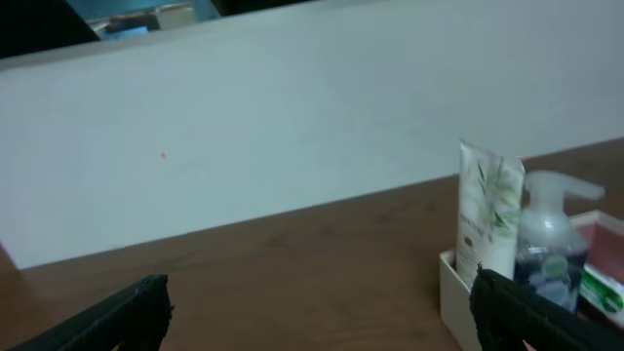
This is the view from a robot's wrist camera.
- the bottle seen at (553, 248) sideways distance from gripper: right 0.222 metres
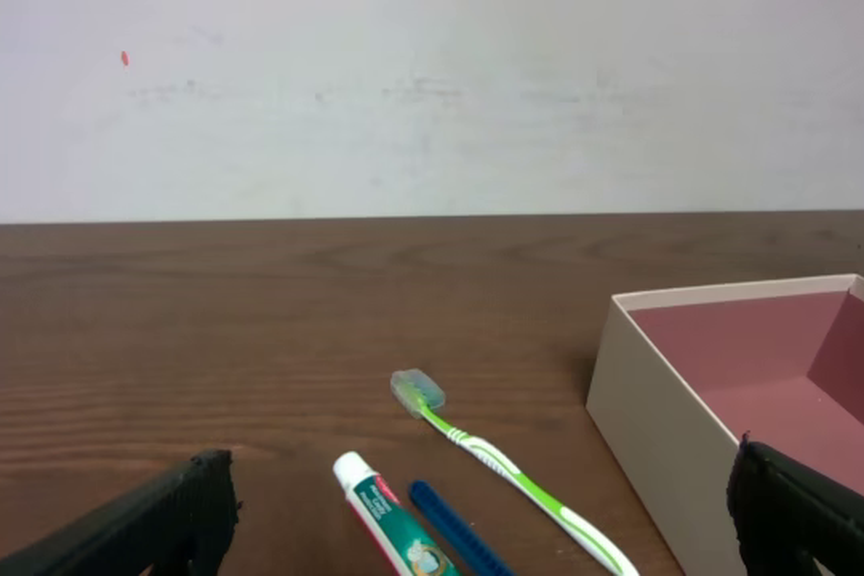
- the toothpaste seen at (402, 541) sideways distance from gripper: left 0.033 metres
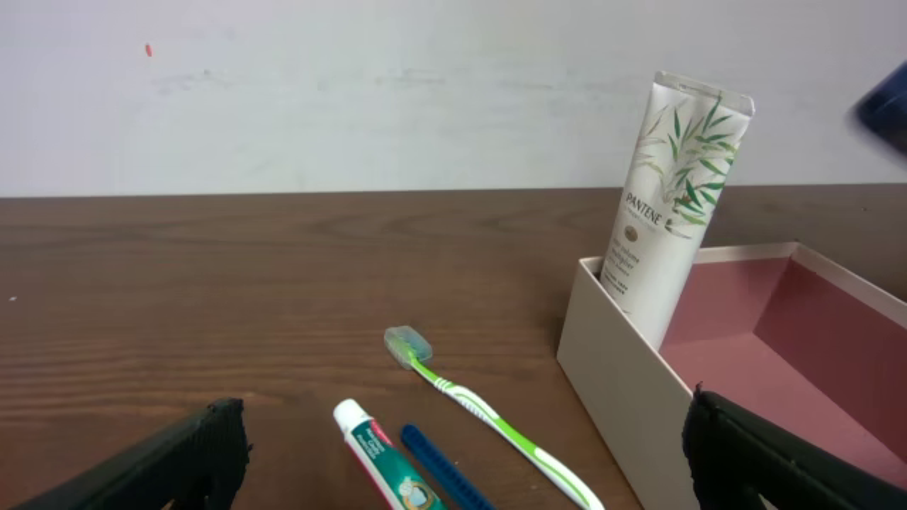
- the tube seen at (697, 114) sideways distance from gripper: right 0.120 metres
